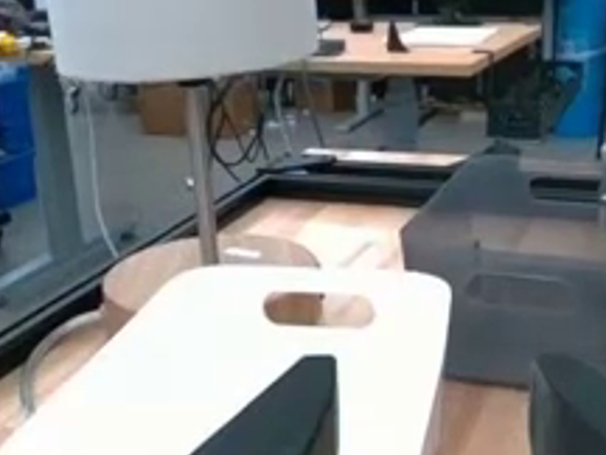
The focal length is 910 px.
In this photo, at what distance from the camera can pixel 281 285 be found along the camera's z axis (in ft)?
1.490

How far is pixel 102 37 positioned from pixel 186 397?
232 mm

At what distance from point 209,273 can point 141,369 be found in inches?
4.09

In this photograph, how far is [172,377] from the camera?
14.14 inches

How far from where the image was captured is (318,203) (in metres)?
0.832

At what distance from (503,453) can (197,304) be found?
0.163 metres

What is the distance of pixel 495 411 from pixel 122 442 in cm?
22.5

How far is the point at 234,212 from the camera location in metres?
0.815

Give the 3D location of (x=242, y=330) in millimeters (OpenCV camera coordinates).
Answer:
(-26, 45, 399)

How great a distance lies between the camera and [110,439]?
0.317 meters

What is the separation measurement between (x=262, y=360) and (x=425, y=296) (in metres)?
0.095

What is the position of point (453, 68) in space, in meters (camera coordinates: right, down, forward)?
(0.329, -0.344, 1.972)

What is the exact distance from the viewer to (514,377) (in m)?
0.489

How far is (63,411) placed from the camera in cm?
33.2

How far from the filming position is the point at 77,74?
1.681 feet

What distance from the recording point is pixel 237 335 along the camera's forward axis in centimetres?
39.6

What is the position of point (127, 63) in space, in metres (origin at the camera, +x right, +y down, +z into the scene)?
(-0.093, -0.087, 0.493)
